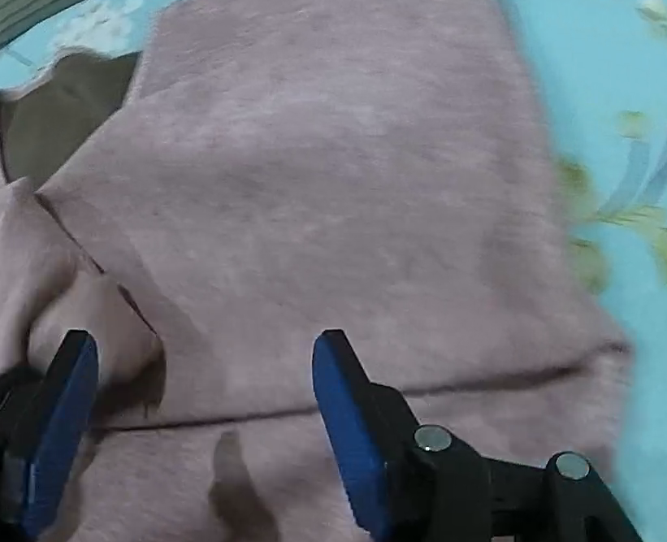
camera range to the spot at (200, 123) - 21cm
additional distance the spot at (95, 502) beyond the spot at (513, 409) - 5cm
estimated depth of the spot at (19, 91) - 28cm
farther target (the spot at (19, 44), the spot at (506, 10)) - The spot at (19, 44)
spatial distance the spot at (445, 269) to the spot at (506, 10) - 10cm
